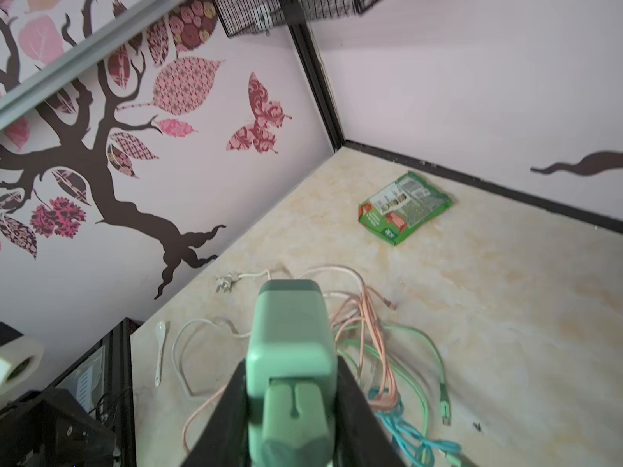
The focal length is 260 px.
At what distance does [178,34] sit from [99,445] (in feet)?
1.985

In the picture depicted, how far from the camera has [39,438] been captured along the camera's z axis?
250mm

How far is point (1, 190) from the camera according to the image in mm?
421

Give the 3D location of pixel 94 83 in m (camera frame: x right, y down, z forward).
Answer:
(-0.394, -0.255, 0.434)

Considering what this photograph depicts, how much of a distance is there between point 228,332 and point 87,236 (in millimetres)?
369

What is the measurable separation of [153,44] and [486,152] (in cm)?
63.6

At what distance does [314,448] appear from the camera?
63 mm

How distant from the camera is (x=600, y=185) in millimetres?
385

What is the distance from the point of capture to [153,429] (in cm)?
43.2

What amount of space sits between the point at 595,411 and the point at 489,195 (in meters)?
0.287

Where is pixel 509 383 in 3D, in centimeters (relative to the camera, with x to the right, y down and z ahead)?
(21.6, 15.3, 31.3)

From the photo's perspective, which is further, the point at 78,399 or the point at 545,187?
the point at 78,399

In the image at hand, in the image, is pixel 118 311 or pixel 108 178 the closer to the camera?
pixel 108 178

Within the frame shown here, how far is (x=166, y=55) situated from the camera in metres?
0.477

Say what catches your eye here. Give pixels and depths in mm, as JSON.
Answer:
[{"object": "plug", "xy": [291, 323], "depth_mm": 79}]

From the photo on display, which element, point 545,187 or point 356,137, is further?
point 356,137

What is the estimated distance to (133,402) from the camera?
480 mm

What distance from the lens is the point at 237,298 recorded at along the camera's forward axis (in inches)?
21.15
